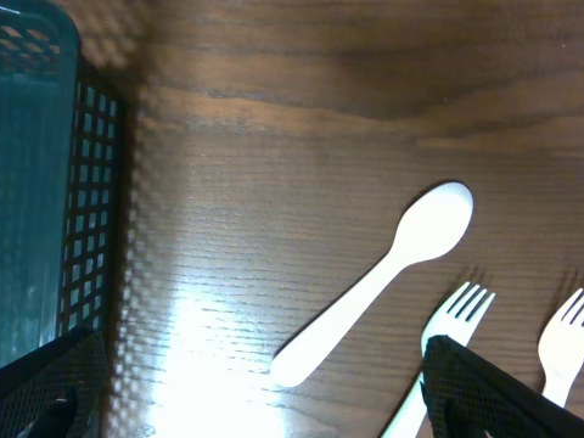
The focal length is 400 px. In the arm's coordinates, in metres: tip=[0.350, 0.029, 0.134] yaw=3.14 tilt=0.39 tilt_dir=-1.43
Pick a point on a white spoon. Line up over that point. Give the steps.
White spoon: pixel (436, 219)
Going straight down, the gripper lands at: (275, 264)
Gap right in the image ≈ 0.093 m
Gap up in the image ≈ 0.027 m
Image right, in the arm's axes = (cos(yaw), sin(yaw)) = (cos(3.14), sin(3.14)) = (-1.000, 0.002)
Image up, in the arm's axes = (-sin(yaw), cos(yaw)) = (-0.002, -1.000)
Move = gap right × image right + gap up × image up = 0.093 × (-1.000, 0.002) + 0.027 × (-0.002, -1.000) = (-0.093, -0.027) m
Goal = tip + move = (0.350, 0.029) + (-0.093, -0.027) = (0.257, 0.002) m
Length of the move = √((-0.093)² + (-0.027)²) = 0.097 m
Lined up before the move (within 0.02 m)? 0.097 ≥ 0.02, so no
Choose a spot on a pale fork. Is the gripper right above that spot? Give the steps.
Pale fork: pixel (568, 333)
Going straight down, the gripper lands at: (275, 264)
Gap right in the image ≈ 0.171 m
Gap up in the image ≈ -0.039 m
Image right, in the arm's axes = (cos(yaw), sin(yaw)) = (cos(3.14), sin(3.14)) = (-1.000, 0.002)
Image up, in the arm's axes = (-sin(yaw), cos(yaw)) = (-0.002, -1.000)
Move = gap right × image right + gap up × image up = 0.171 × (-1.000, 0.002) + (-0.039) × (-0.002, -1.000) = (-0.171, 0.039) m
Goal = tip + move = (0.350, 0.029) + (-0.171, 0.039) = (0.179, 0.068) m
Length of the move = √((-0.171)² + 0.039²) = 0.175 m
Lined up (within 0.02 m)? 0.175 ≥ 0.02, so no
